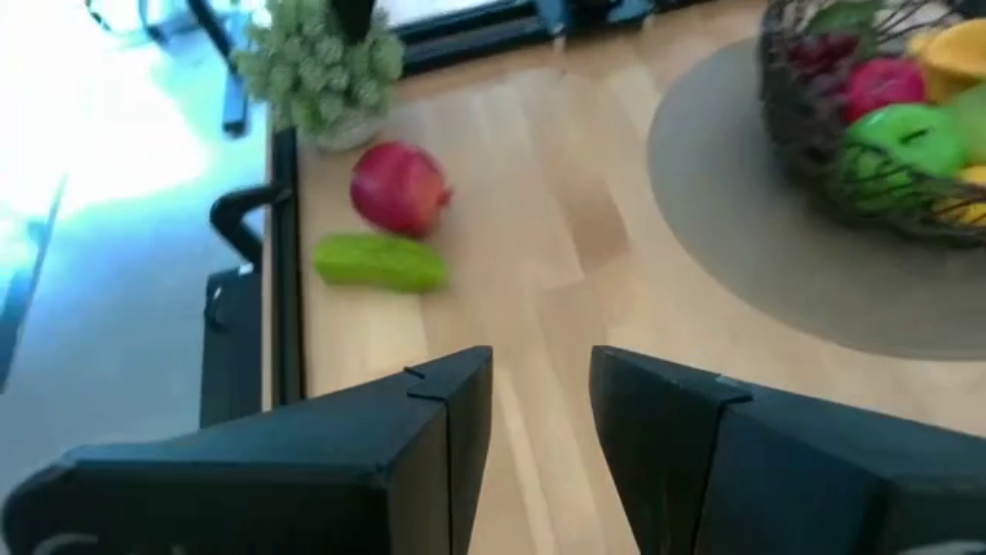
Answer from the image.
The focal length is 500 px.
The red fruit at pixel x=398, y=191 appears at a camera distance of 16.5 inches.
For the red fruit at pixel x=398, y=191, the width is 3.2 inches.
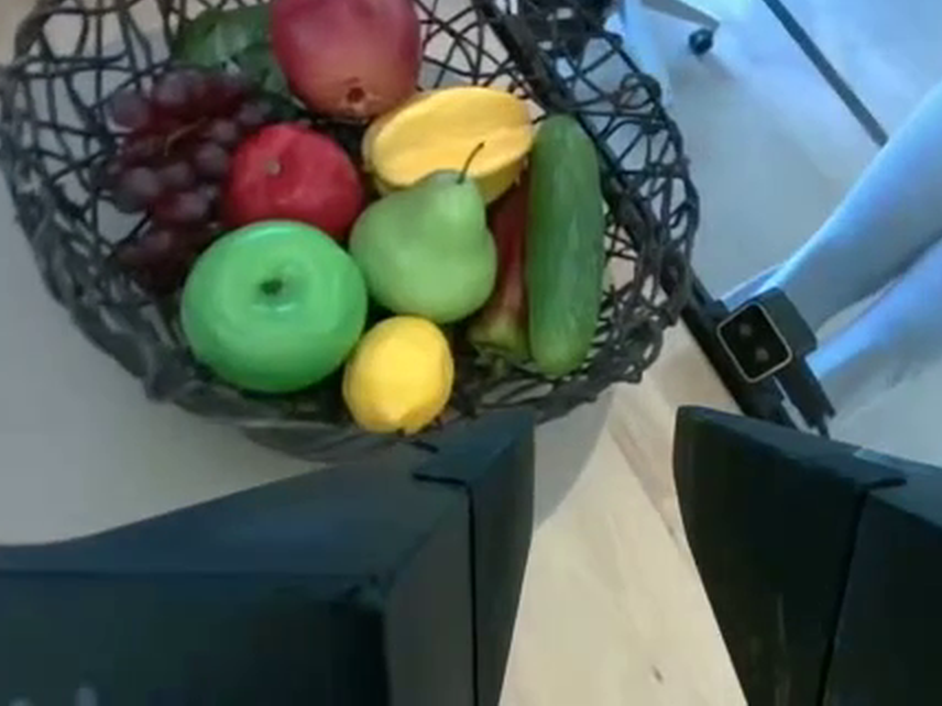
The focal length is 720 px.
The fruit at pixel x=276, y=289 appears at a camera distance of 12.0 inches.
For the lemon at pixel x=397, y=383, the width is 2.0 inches.
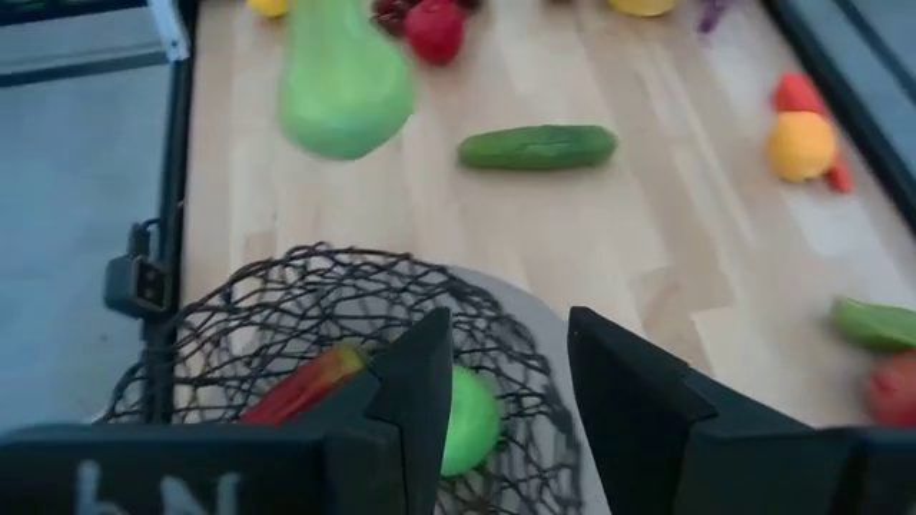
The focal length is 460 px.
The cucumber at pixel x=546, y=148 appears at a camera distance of 18.4 inches.
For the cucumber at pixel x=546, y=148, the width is 1.7 inches.
